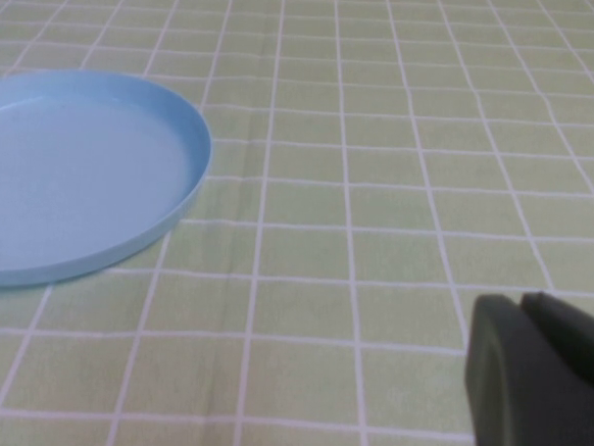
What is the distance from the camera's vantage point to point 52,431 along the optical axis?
247mm

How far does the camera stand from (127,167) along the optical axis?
376 mm

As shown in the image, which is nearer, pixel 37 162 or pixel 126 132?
pixel 37 162

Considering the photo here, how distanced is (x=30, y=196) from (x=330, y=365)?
0.649ft

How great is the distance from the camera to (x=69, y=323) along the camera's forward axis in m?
0.289

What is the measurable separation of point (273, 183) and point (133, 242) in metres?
0.101

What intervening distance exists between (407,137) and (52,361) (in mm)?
266

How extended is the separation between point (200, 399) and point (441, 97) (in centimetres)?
30.3

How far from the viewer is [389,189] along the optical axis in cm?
38.0

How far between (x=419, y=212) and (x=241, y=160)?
116 mm

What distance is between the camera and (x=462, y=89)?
47.6 cm

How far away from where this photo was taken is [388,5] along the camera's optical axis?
59.0 centimetres

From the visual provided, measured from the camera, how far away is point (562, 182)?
39.4cm

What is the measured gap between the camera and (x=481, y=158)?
0.409m

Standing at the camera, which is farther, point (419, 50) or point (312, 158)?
point (419, 50)

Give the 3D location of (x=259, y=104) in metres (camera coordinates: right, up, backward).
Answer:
(-0.027, 0.085, -0.446)

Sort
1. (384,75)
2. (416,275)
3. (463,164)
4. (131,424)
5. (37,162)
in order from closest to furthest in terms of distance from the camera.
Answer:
(131,424), (416,275), (37,162), (463,164), (384,75)

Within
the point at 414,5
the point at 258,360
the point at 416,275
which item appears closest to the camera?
the point at 258,360

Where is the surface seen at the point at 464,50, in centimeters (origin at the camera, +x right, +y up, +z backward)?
(14.0, 14.4, -52.6)

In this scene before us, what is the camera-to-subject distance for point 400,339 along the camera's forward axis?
29.3 centimetres

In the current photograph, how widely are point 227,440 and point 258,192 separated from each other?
0.161 meters

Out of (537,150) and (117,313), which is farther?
(537,150)

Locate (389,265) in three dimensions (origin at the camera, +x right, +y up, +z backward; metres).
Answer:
(0.049, -0.023, -0.330)
